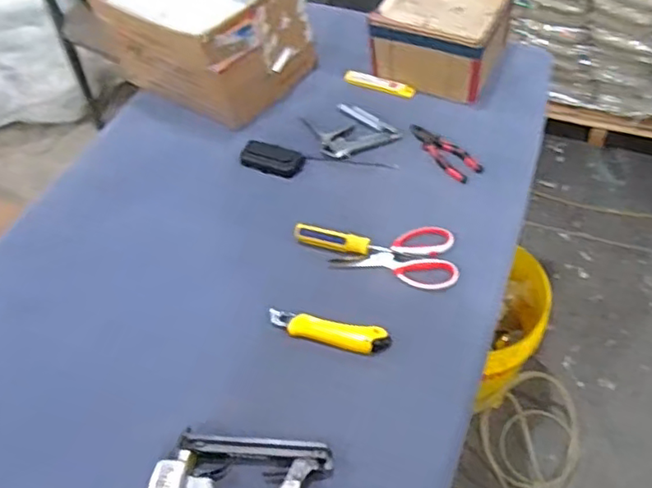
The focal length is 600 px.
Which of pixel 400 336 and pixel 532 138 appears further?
pixel 532 138

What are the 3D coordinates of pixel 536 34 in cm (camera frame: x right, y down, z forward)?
(68.1, -67.3, 184.7)

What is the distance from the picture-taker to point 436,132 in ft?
3.505

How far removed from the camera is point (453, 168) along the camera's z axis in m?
0.996

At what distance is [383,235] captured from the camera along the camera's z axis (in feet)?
3.035

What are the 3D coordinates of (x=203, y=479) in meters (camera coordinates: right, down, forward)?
(-0.136, 0.273, 0.723)

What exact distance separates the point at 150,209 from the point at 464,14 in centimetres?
62.5

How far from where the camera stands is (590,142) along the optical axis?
2004 millimetres

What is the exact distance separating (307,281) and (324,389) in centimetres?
16.2

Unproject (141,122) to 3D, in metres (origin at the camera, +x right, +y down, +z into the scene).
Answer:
(-0.311, -0.211, 1.100)

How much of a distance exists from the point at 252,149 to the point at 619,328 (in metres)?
1.151

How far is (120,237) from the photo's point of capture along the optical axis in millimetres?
952

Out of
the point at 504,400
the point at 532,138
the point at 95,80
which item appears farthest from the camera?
the point at 95,80

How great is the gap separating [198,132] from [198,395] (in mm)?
484

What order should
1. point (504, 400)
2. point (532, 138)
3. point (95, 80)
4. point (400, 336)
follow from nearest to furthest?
point (400, 336) → point (532, 138) → point (504, 400) → point (95, 80)

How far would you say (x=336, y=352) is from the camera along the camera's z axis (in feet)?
2.698

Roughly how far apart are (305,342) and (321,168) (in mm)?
335

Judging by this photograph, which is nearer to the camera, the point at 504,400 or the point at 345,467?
the point at 345,467

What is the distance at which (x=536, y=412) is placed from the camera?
1420mm

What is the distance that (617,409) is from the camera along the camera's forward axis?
1480 mm

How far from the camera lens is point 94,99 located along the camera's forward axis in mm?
2319

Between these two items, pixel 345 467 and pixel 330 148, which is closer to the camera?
pixel 345 467

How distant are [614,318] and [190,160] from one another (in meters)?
1.232
